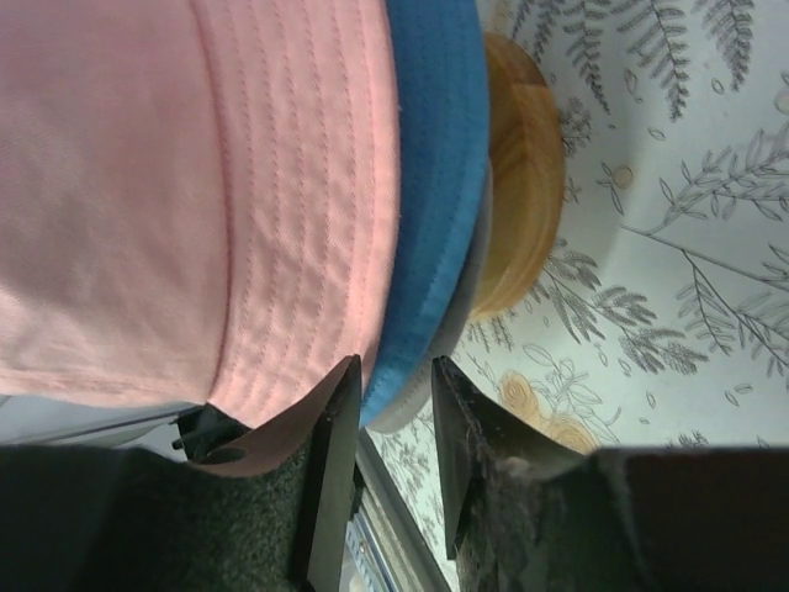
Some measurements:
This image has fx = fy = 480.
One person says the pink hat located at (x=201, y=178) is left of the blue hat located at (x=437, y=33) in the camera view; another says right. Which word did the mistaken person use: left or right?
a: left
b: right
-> b
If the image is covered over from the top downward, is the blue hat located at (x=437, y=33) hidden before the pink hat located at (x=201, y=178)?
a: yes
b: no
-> a
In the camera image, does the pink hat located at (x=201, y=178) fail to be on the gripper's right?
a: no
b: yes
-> b
